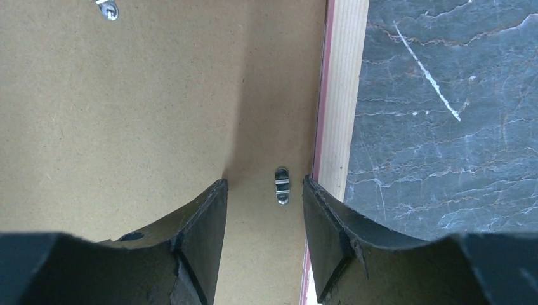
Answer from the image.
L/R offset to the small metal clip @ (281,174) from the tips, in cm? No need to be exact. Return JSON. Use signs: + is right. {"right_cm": 1}
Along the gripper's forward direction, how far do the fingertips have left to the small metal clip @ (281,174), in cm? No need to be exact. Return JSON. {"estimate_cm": 1}
